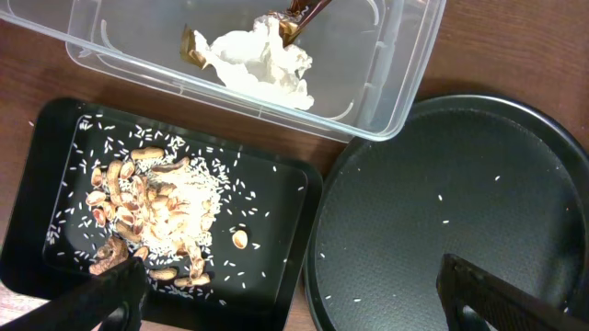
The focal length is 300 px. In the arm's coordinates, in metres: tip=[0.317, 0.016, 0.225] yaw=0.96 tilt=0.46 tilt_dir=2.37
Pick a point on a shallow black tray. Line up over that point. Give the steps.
Shallow black tray: at (41, 274)
Where the gripper would land: (277, 195)
Offset right in the image ≈ -0.239 m
Offset up in the image ≈ -0.081 m
Image right, in the arm's axes = (cos(yaw), sin(yaw)) = (cos(0.96), sin(0.96)) = (0.574, 0.819)
Image up, in the arm's axes = (-sin(yaw), cos(yaw)) = (-0.819, 0.574)
Move = offset right × image right + offset up × image up = -0.239 × (0.574, 0.819) + (-0.081) × (-0.819, 0.574) = (-0.071, -0.242) m
Goal = tip + move = (0.317, 0.016) + (-0.071, -0.242) = (0.246, -0.226) m
Length of the move = √((-0.071)² + (-0.242)²) = 0.252 m
Lined up before moving (within 0.02 m)? 0.252 ≥ 0.02, so no
